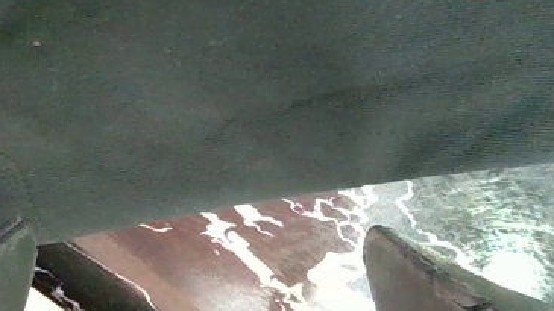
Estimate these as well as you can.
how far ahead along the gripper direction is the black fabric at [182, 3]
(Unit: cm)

3 cm

